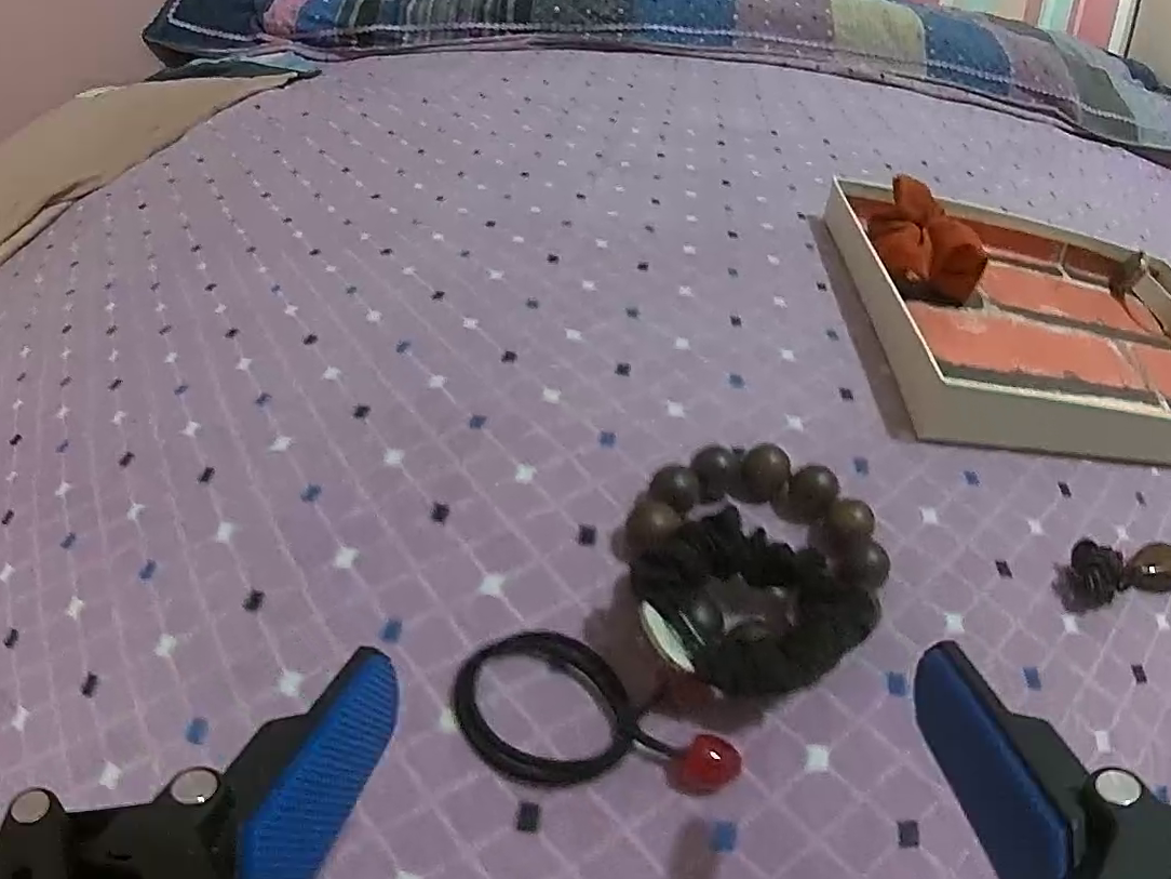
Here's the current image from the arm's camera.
Measured horizontally, which is nearer the left border of the photo: the orange scrunchie seen at 929,252 or the black scrunchie seen at 707,549?
The black scrunchie

Would an on-camera flash light the black scrunchie seen at 707,549 more strongly than the orange scrunchie seen at 929,252?
Yes

Say the orange scrunchie seen at 929,252 is blown rightward. Does it drift toward the middle or the edge of the image?
The edge

A horizontal line sweeps up the photo from the bottom edge. Which of the orange scrunchie seen at 929,252 or the black scrunchie seen at 707,549 does it touch first?
The black scrunchie

